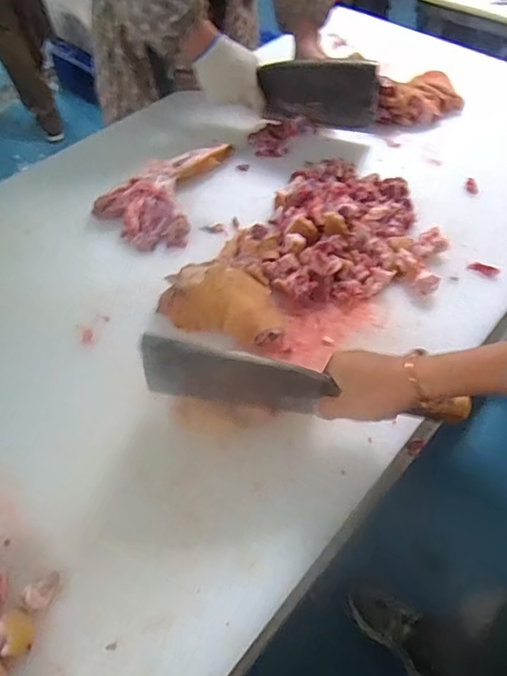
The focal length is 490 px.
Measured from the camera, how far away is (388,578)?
1076mm

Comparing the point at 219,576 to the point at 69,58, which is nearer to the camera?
the point at 219,576

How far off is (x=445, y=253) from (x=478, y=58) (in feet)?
2.032

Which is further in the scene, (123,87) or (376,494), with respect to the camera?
(123,87)

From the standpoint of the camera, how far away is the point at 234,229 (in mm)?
767

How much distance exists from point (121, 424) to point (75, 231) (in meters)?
0.346

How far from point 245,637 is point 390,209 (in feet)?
1.981

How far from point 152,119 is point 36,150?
140.5 centimetres

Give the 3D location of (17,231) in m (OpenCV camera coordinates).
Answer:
(-0.359, -0.162, 0.744)

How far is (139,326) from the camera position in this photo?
2.157 ft

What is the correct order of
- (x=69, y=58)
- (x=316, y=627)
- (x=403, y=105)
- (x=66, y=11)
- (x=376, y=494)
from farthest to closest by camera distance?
1. (x=69, y=58)
2. (x=66, y=11)
3. (x=316, y=627)
4. (x=403, y=105)
5. (x=376, y=494)

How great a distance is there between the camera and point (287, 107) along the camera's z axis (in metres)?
0.889

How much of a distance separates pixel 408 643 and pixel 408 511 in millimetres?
287

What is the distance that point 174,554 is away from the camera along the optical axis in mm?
492

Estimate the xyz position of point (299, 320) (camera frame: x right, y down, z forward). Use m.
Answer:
(0.064, -0.025, 0.671)

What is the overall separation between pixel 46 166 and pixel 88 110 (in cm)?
158.8

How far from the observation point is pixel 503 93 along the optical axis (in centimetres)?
109.1

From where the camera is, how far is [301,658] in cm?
111.9

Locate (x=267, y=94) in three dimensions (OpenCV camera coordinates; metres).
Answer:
(0.024, -0.436, 0.874)

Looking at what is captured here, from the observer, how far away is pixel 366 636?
1119 millimetres

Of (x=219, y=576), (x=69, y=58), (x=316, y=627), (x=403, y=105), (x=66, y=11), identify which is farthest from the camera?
(x=69, y=58)

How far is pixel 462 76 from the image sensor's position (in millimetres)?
1108

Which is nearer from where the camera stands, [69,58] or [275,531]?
[275,531]
